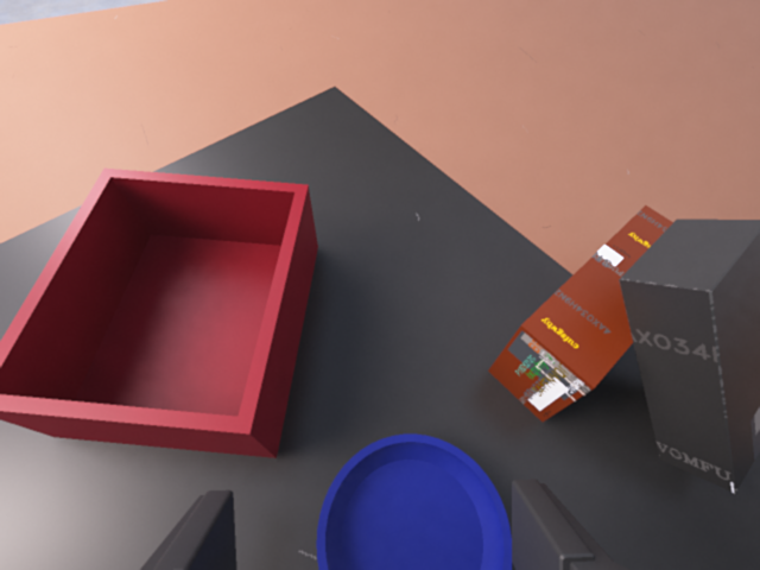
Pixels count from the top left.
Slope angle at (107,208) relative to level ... 90 deg
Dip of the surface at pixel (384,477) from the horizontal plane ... 0 deg
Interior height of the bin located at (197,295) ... 4.2 centimeters
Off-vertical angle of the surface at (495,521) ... 31 deg
